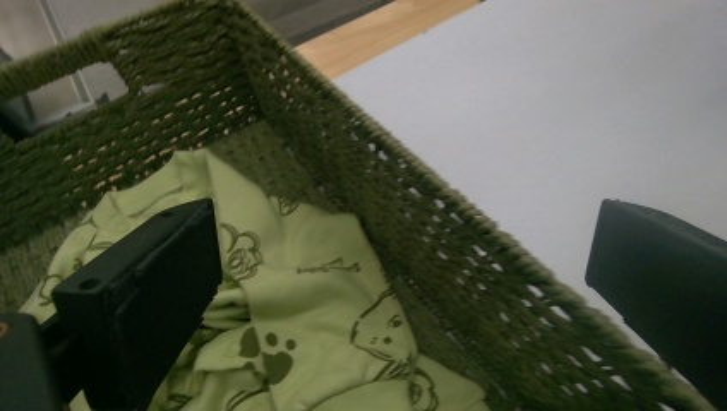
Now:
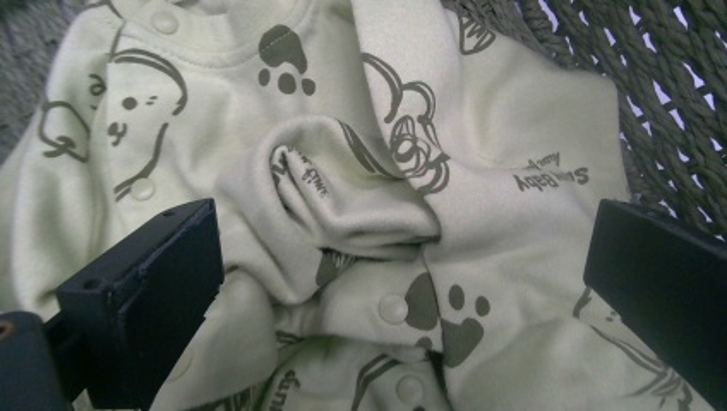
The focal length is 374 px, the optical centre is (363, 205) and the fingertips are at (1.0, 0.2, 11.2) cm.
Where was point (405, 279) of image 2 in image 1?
[240, 333]
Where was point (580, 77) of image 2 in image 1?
[337, 216]
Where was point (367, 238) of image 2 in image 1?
[216, 313]
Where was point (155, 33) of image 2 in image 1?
[115, 233]
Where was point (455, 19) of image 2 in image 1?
[275, 200]
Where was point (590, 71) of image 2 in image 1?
[346, 212]
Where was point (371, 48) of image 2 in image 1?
[224, 220]
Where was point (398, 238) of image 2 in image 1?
[233, 312]
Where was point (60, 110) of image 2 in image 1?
[54, 279]
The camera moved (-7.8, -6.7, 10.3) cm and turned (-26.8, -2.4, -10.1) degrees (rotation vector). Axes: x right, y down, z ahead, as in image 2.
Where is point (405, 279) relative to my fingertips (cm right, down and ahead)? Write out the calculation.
Match in image 1: (240, 333)
Lens distortion: small
Corrected for the turn = (240, 333) rotated by (26.8, 2.4, 10.1) degrees = (257, 132)
Parallax in x = 257 - 405 = -148 px
Pixels from centre = 257 - 363 = -106 px
Depth = (focal length * move right - pixels from centre * move ahead) / parallax = (374 * (-7.8) - (-106) * 10.3) / (-148) = (-2917.2 - (-1091.8)) / (-148) = -1825.4 / (-148) = 12.3 cm
Right of the camera = (x - centre x) * depth / focal length = (405 - 363) * 12.3 / 374 = 1.4 cm
Down from the camera = (y - centre y) * depth / focal length = (279 - 205) * 12.3 / 374 = 2.4 cm
From the fingertips = (right, down, depth) - fingertips = (1.4, 2.4, 12.3) - (1.0, 0.2, 11.2) = (0.4, 2.2, 1.1) cm
Is that point where the fingertips would close? no
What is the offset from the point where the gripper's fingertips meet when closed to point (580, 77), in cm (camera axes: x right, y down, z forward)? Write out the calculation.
Match in image 1: (337, 216)
Lens distortion: small
Corrected for the turn = (337, 216) rotated by (26.8, 2.4, 10.1) degrees = (366, 27)
Parallax in x = 366 - 580 = -214 px
Pixels from centre = 366 - 363 = 3 px
Depth = (focal length * move right - pixels from centre * move ahead) / parallax = (374 * (-7.8) - 3 * 10.3) / (-214) = (-2917.2 - 30.9) / (-214) = -2948.1 / (-214) = 13.8 cm
Right of the camera = (x - centre x) * depth / focal length = (580 - 363) * 13.8 / 374 = 8.0 cm
Down from the camera = (y - centre y) * depth / focal length = (77 - 205) * 13.8 / 374 = -4.7 cm
From the fingertips = (right, down, depth) - fingertips = (8.0, -4.7, 13.8) - (1.0, 0.2, 11.2) = (7.0, -4.9, 2.6) cm
Is that point where the fingertips would close? no
